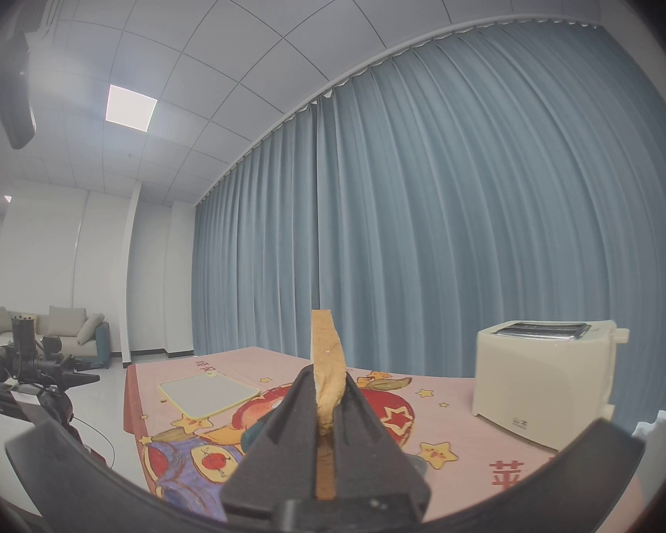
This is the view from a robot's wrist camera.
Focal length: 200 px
The distance from the camera to the bread near <328, 362> is 8.2 cm.
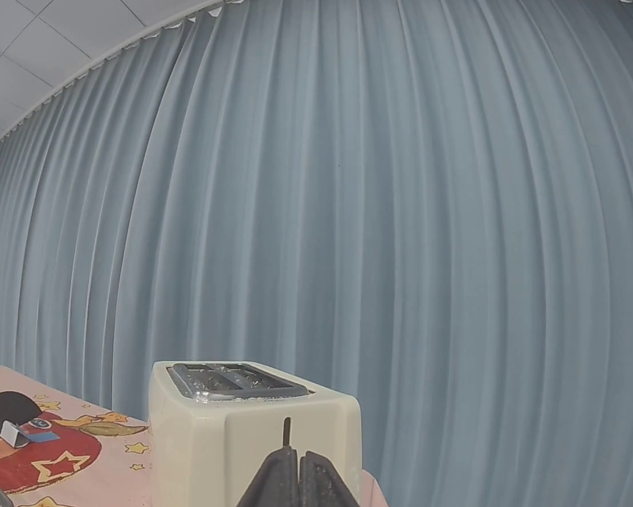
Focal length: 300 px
The distance from the camera to the spot at pixel <95, 323> is 116.0 cm.
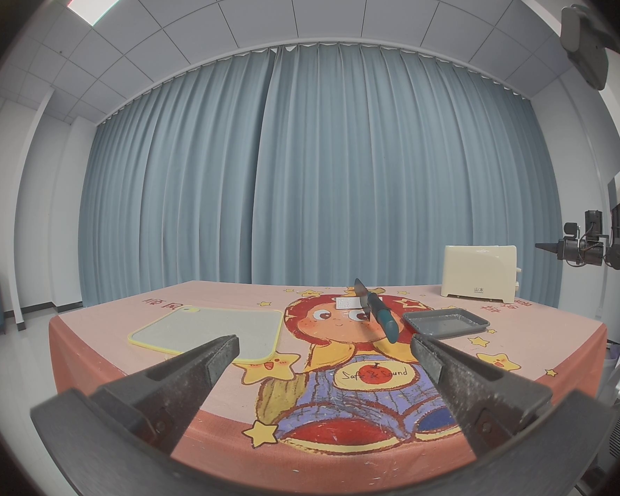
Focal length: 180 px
The distance from the camera to the spot at pixel <466, 279> is 41.6 cm.
